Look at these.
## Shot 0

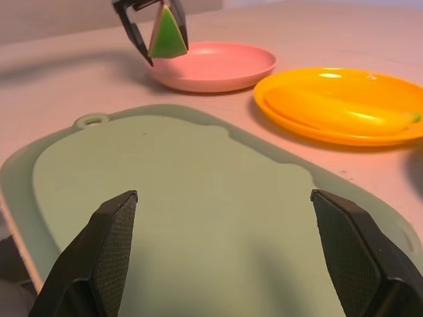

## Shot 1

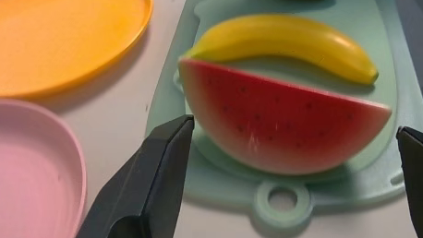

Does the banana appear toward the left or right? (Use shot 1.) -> right
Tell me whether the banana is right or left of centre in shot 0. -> right
